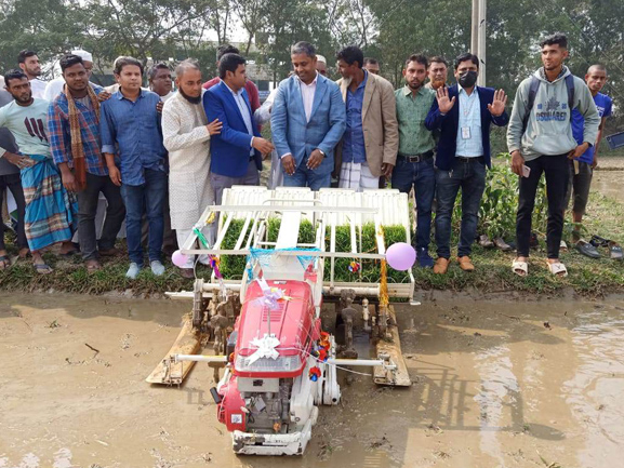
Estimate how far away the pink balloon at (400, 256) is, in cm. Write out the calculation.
Opposite edges: (385, 256), (416, 256)
Real span ≈ 20.5 cm
Span in the image = 416 - 385 = 31 px
Focal length ≈ 610 px
Distance from the camera = focal length * real span / span in the image = 610 * 20.5 / 31 = 403.4 cm
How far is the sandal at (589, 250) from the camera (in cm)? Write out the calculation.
Opposite edges: (575, 243), (600, 255)
Real span ≈ 33.2 cm
Span in the image = sqrt((600 - 575)^2 + (255 - 243)^2) = 28 px
Distance from the camera = focal length * real span / span in the image = 610 * 33.2 / 28 = 723.3 cm
